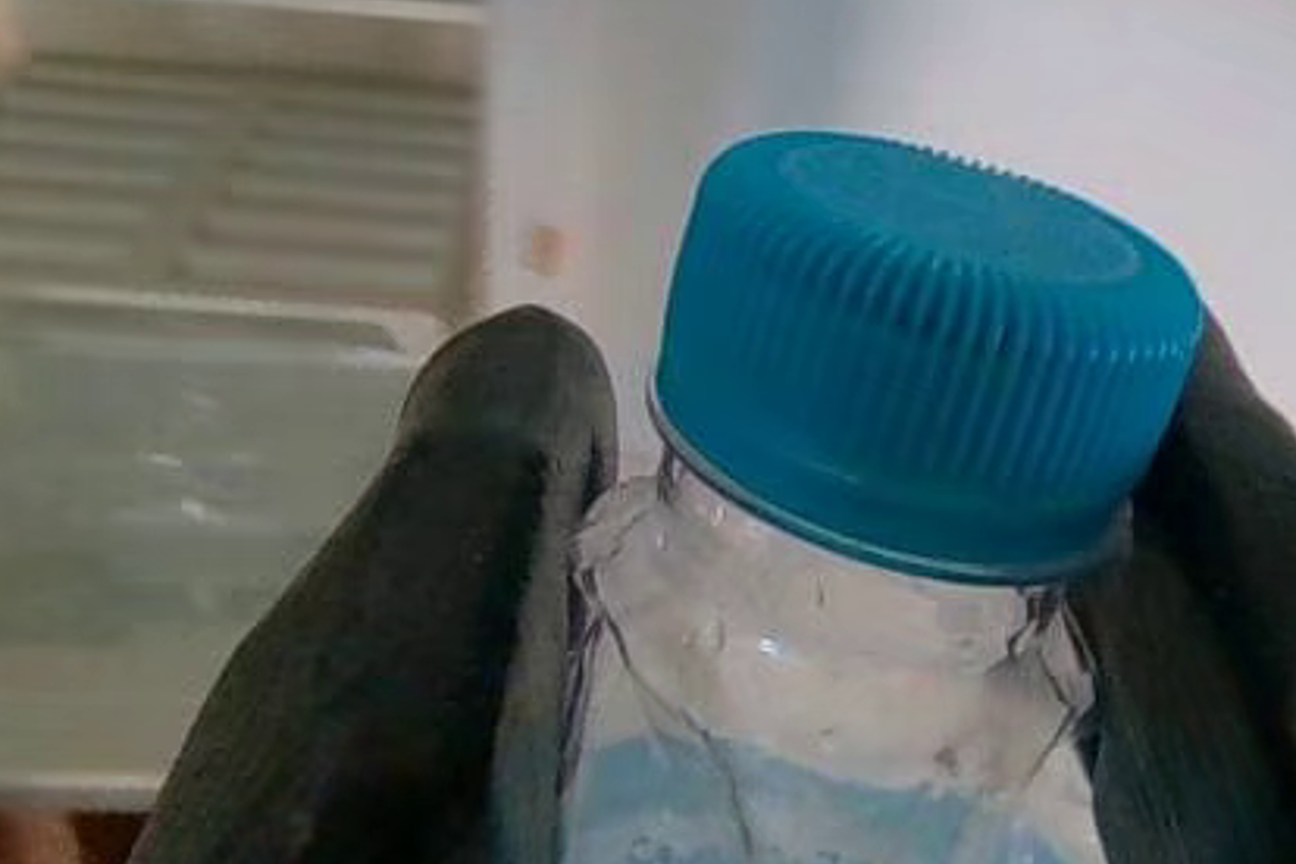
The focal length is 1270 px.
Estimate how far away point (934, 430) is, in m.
0.065
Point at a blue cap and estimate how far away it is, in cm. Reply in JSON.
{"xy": [925, 364], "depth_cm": 6.3}
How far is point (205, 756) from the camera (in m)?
0.063
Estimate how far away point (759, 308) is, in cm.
6.7
